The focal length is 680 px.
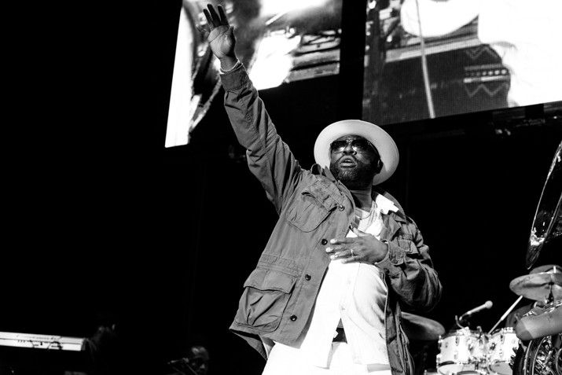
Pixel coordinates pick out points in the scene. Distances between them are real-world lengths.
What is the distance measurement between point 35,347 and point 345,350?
11.2 ft

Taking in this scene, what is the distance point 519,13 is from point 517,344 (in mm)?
2445

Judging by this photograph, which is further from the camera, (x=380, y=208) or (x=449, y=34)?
(x=449, y=34)

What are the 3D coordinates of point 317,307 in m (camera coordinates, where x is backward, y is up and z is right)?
(-2.41, -0.43, 0.13)

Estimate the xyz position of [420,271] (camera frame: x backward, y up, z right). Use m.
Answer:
(-2.46, -0.30, 0.51)

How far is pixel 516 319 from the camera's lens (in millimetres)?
5312

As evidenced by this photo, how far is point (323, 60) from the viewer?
588cm

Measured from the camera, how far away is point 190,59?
6.61 m

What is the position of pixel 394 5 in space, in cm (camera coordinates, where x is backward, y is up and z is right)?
(-569, 152, 95)

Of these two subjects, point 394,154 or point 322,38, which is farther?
point 322,38

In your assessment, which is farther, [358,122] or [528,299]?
[528,299]

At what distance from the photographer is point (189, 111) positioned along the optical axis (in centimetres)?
648

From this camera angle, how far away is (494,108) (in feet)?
16.7

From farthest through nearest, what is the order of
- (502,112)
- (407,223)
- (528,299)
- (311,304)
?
(528,299)
(502,112)
(407,223)
(311,304)

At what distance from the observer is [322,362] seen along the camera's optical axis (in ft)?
7.55

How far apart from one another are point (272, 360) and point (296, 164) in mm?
813

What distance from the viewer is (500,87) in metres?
5.09

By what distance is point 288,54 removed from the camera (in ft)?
19.7

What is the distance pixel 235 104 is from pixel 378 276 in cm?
85

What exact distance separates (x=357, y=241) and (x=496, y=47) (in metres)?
3.35

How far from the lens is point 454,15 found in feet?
17.7

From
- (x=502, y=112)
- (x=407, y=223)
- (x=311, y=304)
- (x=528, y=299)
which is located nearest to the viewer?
(x=311, y=304)

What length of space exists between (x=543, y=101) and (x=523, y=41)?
0.49 metres
